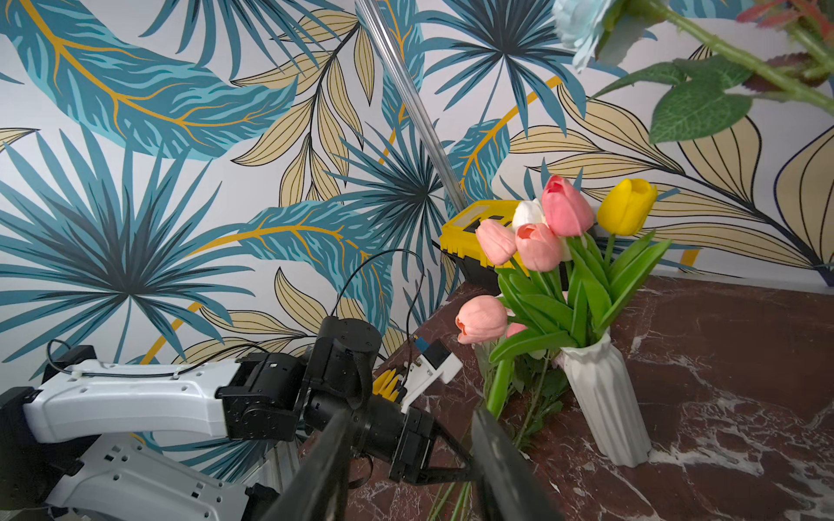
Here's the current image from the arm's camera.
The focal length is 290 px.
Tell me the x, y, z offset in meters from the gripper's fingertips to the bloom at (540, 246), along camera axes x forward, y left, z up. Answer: (0.139, -0.104, 0.058)
